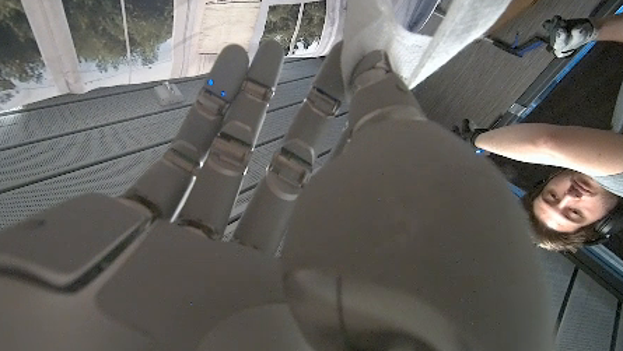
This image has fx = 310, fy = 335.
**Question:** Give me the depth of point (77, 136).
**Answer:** 124.7 cm.

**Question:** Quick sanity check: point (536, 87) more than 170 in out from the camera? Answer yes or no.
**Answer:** No.

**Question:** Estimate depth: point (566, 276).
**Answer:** 179.9 cm.

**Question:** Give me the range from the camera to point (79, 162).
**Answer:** 118.1 cm.

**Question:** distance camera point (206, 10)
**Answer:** 49.9 cm.

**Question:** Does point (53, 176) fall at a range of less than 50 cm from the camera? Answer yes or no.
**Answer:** No.

